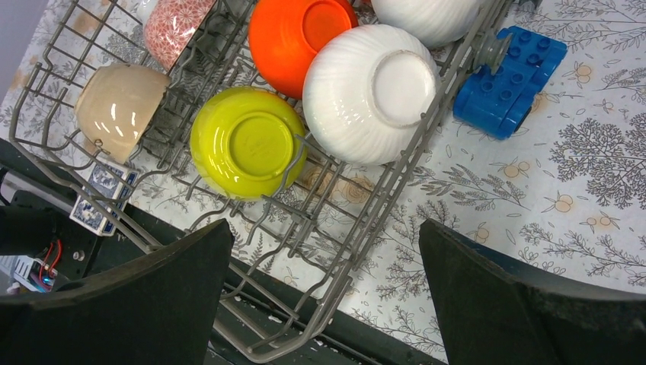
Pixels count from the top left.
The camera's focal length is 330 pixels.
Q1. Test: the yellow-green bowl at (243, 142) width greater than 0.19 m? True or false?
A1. False

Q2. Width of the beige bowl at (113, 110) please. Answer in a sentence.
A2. The physical width of the beige bowl at (113, 110) comes out to 0.068 m.

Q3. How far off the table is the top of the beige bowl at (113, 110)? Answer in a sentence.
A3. Measured up from the table, the highest point of the beige bowl at (113, 110) is at 0.107 m.

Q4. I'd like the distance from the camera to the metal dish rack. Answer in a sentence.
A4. The camera is separated from the metal dish rack by 0.410 m.

